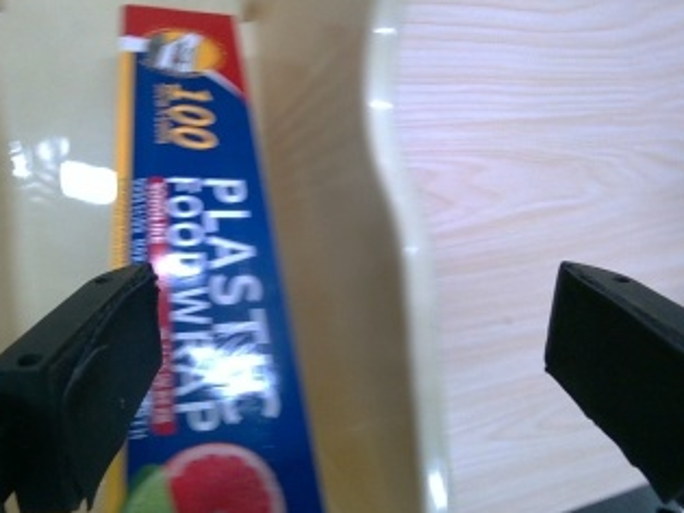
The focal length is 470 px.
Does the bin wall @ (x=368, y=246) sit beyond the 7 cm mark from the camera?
Yes
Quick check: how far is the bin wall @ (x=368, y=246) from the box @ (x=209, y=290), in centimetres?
About 5 cm
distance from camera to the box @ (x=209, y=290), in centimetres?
About 15 cm
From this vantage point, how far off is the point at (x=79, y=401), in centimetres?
About 6 cm
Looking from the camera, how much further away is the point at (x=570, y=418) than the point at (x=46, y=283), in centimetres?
About 13 cm
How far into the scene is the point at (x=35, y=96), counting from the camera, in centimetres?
About 23 cm
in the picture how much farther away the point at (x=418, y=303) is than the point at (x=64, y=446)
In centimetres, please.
About 7 cm
